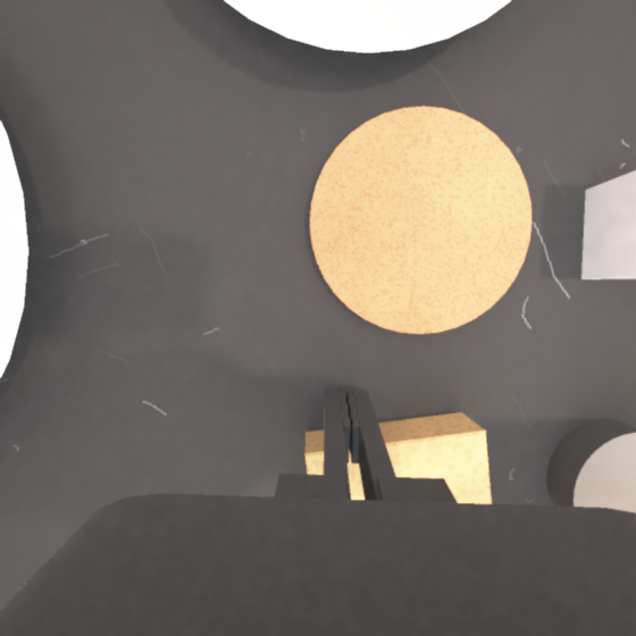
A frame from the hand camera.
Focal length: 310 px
Give the along-axis distance from the fingertip plane to the point at <316, 131>.
~0.6 in.
What does the arm have to do, in the gripper's frame, to bring its fingertips to the coaster located at <420, 219>?
1.2 in to the right; 3.1 in up; 0.3 in forward.
Do we move right or left to line up with the point at <425, 68>?
Right.
How far does the arm still need to advance before the fingertips are even with the point at <484, 22>?
~0.9 in.
Along the gripper's pointing direction, how far is the fingertip plane from the point at <425, 68>?
~0.7 in.
To aim straight at the point at <425, 68>, how far up or down in the end effector's frame should the gripper travel?
5.5 in up.
Could you work out how far sideways the hand has to go to line up with the point at <316, 131>?
0.5 in to the left.
The point at <484, 22>, left of the hand or right of it?
Right.
